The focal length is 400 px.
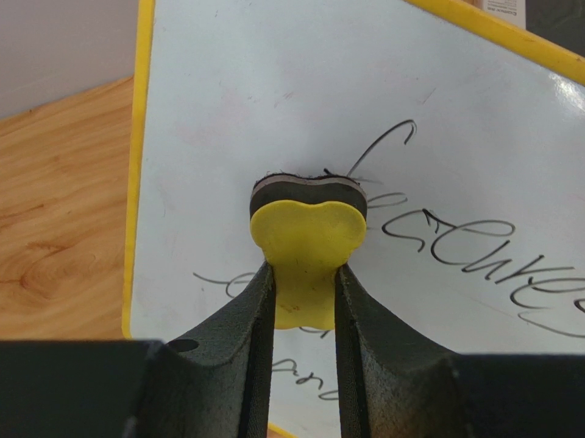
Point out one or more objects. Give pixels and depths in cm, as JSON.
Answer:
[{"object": "small yellow eraser", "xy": [308, 233], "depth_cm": 13.1}, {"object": "board", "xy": [481, 137], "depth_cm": 12.6}]

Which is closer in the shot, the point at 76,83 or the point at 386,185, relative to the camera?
the point at 386,185

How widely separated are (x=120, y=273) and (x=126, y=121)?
0.453ft

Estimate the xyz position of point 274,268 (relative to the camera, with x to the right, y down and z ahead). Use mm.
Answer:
(-6, 17, 139)

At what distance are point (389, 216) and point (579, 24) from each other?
0.373m

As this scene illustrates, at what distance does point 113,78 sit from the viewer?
37.4cm

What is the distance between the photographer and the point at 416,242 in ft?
0.494

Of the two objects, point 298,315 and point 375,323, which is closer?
point 375,323

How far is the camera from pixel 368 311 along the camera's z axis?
10.1cm

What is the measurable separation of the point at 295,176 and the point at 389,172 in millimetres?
33

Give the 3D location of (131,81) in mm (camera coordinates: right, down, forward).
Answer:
(-150, -129, 375)

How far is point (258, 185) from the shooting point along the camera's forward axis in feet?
0.457

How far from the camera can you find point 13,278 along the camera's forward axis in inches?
13.25

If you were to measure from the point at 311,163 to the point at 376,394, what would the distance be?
92 mm

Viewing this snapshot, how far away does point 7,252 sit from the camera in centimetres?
34.2

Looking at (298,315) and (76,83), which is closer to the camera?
(298,315)

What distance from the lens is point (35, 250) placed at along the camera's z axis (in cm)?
34.1

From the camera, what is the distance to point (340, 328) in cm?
12.1
